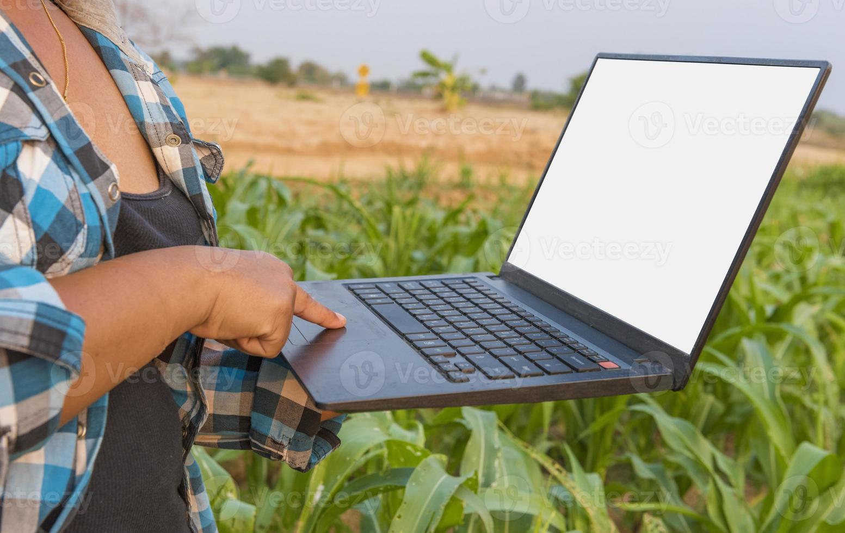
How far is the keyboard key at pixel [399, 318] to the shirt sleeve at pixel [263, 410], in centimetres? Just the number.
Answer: 12.0
